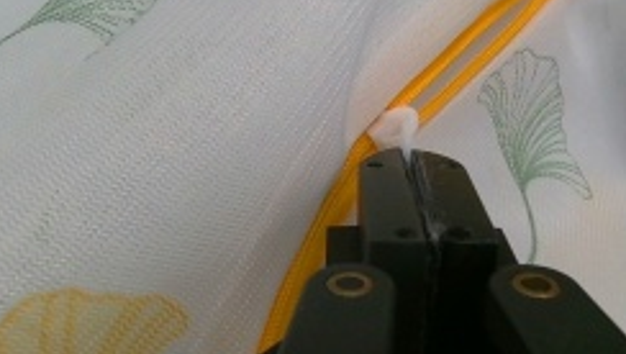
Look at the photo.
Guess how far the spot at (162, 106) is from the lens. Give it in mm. 125 mm
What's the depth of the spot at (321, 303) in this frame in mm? 69 mm
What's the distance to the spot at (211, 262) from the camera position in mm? 119 mm
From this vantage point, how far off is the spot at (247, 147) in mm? 128 mm
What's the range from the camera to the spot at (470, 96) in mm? 154 mm
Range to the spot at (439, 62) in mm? 150 mm
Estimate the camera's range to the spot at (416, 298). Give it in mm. 80 mm
